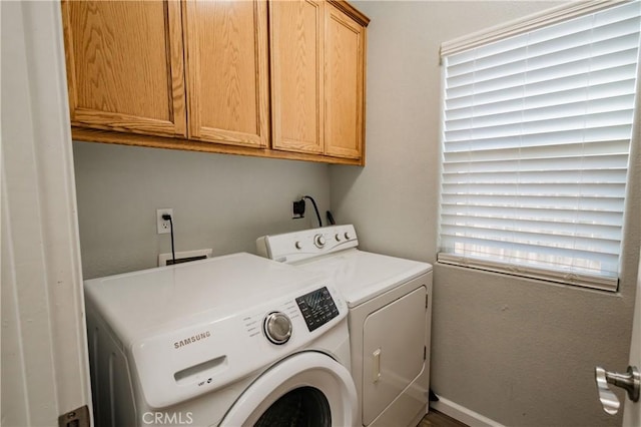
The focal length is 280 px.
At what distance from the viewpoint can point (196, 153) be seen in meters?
1.46

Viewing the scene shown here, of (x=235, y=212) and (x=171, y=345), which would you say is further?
(x=235, y=212)

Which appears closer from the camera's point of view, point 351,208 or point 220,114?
point 220,114

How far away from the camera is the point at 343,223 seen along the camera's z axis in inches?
83.6

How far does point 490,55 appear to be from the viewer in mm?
1414

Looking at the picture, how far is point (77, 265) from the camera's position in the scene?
424 millimetres

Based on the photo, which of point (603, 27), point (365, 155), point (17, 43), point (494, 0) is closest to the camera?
point (17, 43)

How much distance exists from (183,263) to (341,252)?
95cm

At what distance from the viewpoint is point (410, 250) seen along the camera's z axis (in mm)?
1757

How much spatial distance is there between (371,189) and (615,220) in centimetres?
117

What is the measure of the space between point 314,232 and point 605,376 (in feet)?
4.29

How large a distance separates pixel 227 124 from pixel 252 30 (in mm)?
442

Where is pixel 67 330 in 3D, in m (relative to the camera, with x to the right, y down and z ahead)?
(-0.37, 0.17, 0.41)

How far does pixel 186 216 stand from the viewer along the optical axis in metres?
1.43

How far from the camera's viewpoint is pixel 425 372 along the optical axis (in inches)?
62.3

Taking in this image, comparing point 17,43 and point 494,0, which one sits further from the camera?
point 494,0

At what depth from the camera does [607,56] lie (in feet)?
3.76

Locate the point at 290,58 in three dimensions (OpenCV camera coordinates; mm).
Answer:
(-147, -771, 1402)

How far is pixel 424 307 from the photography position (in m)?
1.53

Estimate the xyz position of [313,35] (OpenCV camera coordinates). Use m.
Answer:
(-0.04, -0.96, 1.52)

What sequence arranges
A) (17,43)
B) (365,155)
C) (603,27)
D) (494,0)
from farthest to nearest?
1. (365,155)
2. (494,0)
3. (603,27)
4. (17,43)

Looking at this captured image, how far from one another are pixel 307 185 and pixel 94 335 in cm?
145

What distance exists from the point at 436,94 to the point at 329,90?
61cm
